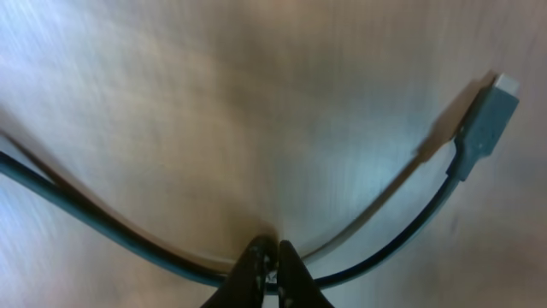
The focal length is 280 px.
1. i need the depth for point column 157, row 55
About 2.8 in
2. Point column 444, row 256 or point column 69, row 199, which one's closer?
Point column 69, row 199
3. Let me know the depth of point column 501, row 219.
About 5.1 in
